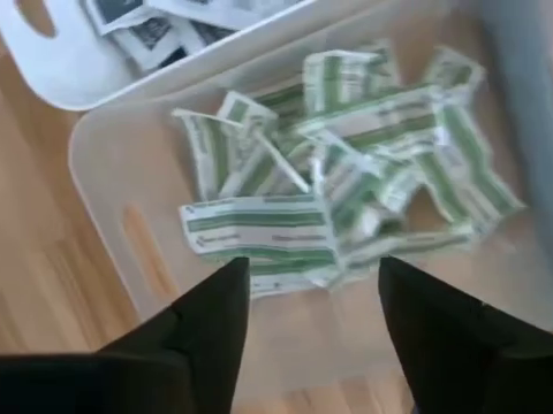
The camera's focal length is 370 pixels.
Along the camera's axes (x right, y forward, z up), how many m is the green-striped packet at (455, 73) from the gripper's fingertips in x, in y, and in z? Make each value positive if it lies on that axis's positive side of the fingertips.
(0.072, 0.069, 0.083)
